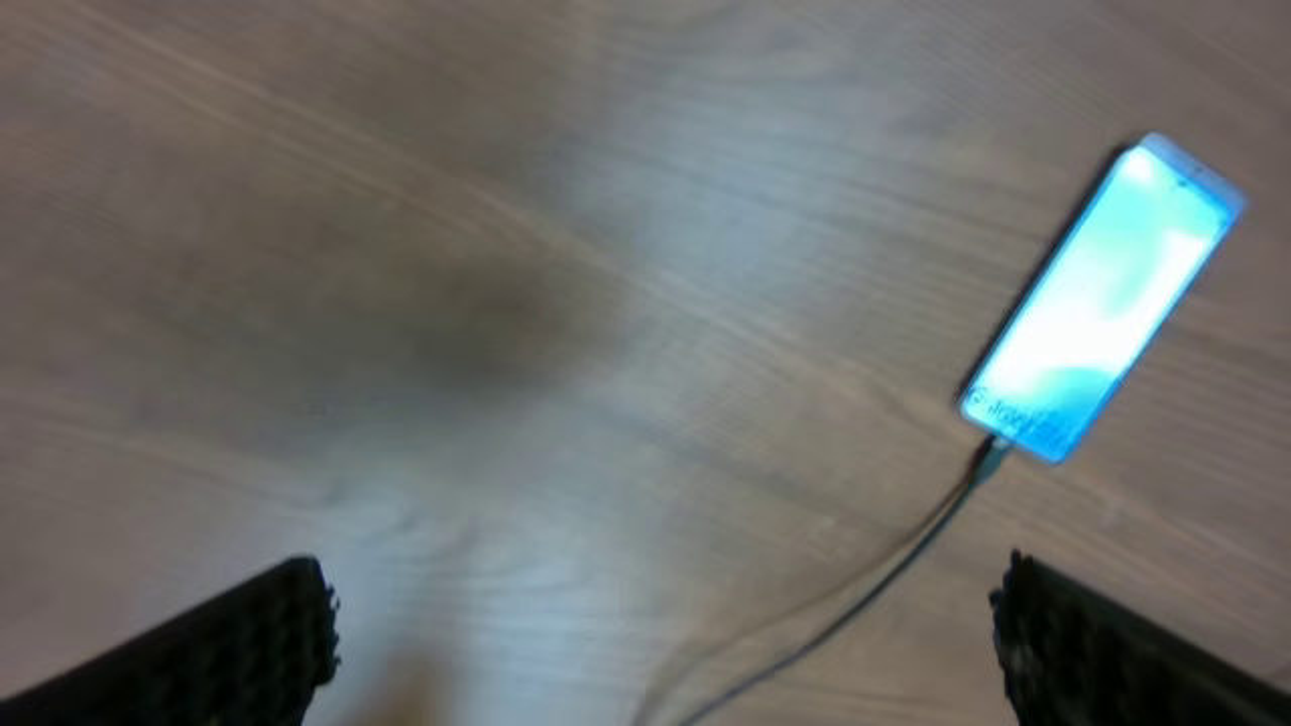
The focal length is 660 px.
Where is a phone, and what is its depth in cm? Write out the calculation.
Pixel: (1162, 210)
Opposite edges: (1001, 435), (1195, 162)
Span in the image = sqrt((1195 - 1001)^2 + (435 - 162)^2) = 335 px
Real span ≈ 16.9 cm
Depth = focal length * real span / span in the image = 660 * 16.9 / 335 = 33.3 cm
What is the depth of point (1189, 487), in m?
0.381
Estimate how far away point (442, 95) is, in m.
0.282
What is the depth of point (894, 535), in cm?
36.4
